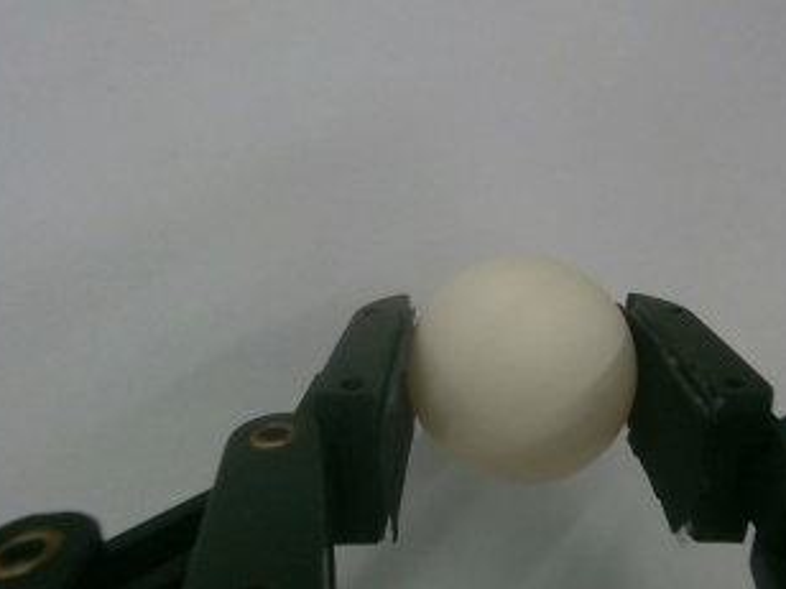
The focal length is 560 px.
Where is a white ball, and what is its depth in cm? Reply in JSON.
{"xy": [521, 363], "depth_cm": 7.3}
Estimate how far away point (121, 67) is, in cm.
17.8
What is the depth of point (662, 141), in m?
0.206
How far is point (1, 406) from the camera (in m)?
0.121
